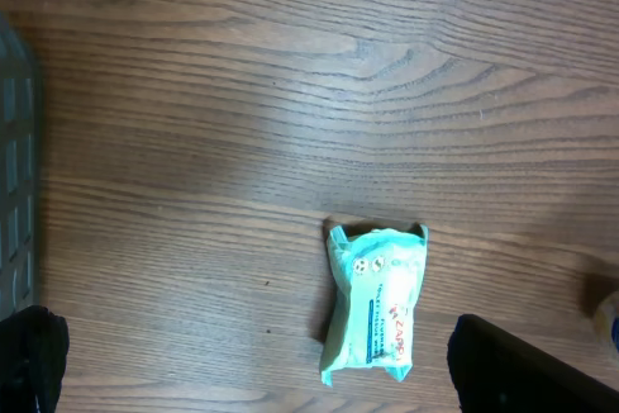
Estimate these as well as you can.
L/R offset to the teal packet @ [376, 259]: 8.6 centimeters right.
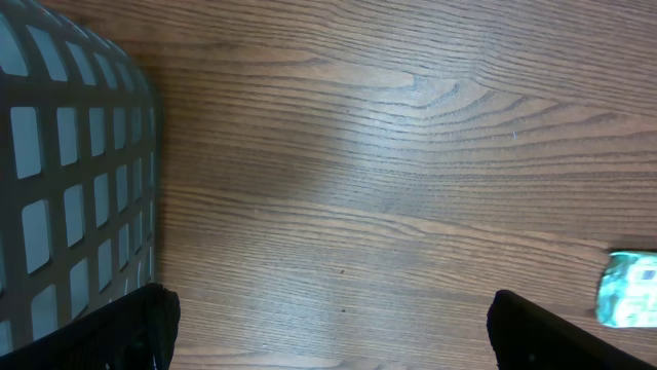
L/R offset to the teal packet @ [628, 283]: 29.6 centimeters right.
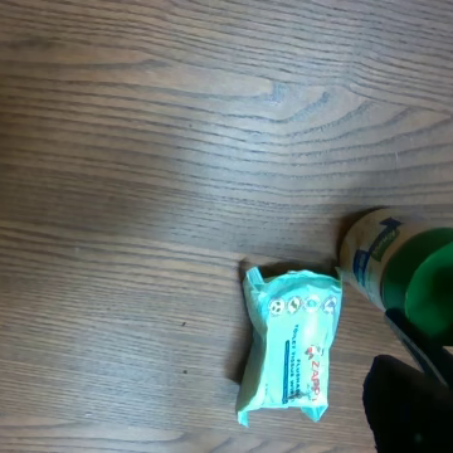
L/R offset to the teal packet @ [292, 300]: 8.6 centimeters right.
